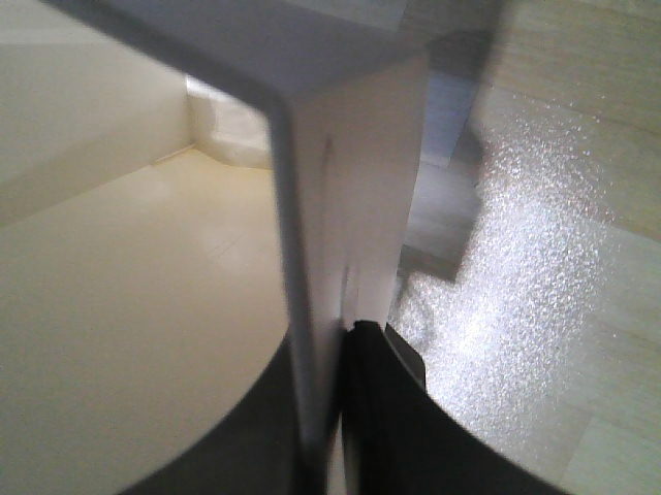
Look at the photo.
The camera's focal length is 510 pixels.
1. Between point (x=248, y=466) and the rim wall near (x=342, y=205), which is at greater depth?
The rim wall near (x=342, y=205)
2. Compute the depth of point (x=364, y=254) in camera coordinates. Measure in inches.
Approximately 4.8 in
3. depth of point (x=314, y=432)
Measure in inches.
Approximately 2.8 in
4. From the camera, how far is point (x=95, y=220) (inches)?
Approximately 15.6 in
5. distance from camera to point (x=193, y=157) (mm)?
Approximately 661 mm
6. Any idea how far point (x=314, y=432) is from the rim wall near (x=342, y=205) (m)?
Approximately 0.037 m
